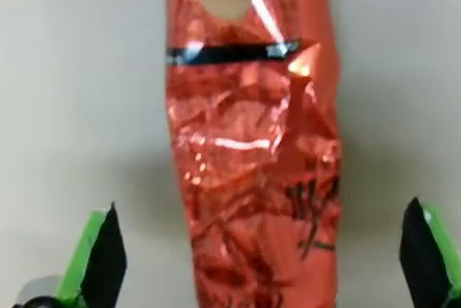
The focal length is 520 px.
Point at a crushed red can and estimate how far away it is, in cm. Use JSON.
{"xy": [256, 142], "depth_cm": 15.3}
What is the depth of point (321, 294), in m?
0.161
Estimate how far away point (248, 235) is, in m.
0.153
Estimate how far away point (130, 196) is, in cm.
20.5
